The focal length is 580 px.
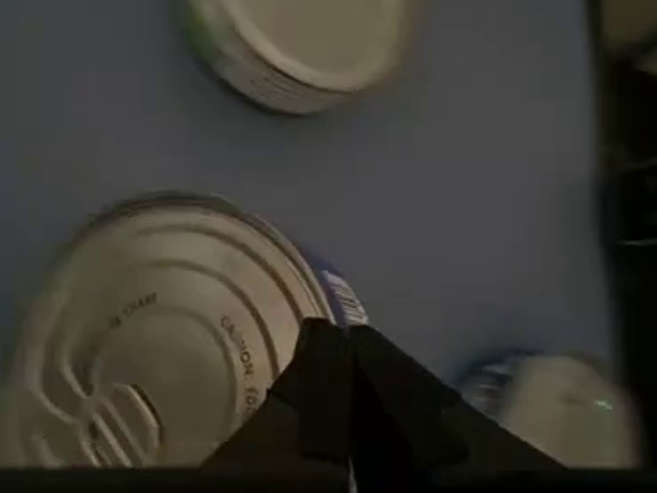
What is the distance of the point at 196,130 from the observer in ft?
0.688

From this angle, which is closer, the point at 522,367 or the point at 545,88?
the point at 522,367

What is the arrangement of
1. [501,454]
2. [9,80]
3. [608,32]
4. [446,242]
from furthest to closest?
[608,32]
[446,242]
[9,80]
[501,454]

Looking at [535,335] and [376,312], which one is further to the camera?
[535,335]

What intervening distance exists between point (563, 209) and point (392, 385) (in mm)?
267

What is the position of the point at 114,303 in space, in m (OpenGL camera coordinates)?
(-0.042, -0.011, -0.110)

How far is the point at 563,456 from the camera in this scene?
9.74 inches

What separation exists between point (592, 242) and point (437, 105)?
0.125 meters

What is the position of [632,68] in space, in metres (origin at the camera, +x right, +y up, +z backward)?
(0.189, 0.111, -0.366)

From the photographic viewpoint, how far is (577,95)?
335 millimetres

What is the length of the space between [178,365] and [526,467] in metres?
0.070

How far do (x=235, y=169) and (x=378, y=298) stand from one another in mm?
80

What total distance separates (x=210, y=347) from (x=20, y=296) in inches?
3.79

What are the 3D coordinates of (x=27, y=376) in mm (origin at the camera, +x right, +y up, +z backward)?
(-59, -25, -110)

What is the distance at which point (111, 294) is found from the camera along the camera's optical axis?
11.0cm

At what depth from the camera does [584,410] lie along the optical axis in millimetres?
258

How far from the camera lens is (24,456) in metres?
0.107

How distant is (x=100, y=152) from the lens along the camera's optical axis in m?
0.191

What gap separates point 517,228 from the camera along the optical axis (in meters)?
0.294

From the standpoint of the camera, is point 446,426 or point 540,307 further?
point 540,307

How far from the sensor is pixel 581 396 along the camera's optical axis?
0.846ft

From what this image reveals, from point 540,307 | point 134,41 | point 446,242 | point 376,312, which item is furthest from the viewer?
point 540,307

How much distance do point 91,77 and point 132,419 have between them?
13.1cm
